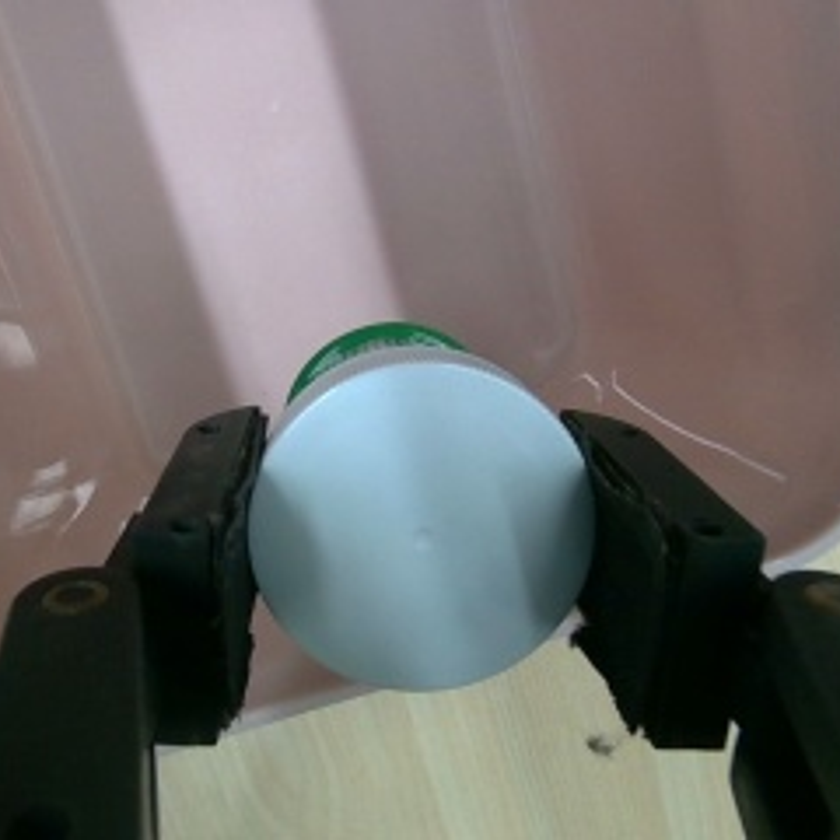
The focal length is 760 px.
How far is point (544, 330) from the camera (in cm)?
23.7
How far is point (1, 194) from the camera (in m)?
0.22
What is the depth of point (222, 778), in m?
0.27
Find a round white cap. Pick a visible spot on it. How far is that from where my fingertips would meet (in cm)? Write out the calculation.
Where the fingertips would meet: at (402, 463), depth: about 11.2 cm
Round white cap: at (414, 554), depth: about 8.4 cm
Ahead = object depth - fingertip depth = 8.4 - 11.2 = -2.8 cm
Right of the fingertips: about -0.1 cm
Down from the fingertips: about 0.8 cm
Straight-line distance = sqrt(ahead^2 + right^2 + down^2) = sqrt((-2.8)^2 + (-0.1)^2 + 0.8^2) = 2.9 cm
